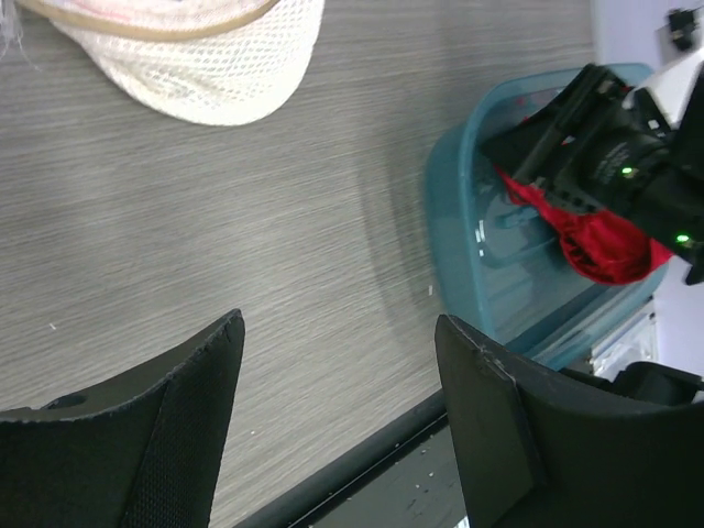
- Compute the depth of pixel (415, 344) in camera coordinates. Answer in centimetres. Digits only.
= 38.7
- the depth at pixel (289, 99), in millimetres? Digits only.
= 303
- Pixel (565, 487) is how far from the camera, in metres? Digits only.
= 0.065
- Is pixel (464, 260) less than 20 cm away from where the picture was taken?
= nope
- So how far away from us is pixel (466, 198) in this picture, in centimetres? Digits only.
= 31.0
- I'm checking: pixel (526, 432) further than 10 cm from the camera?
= nope
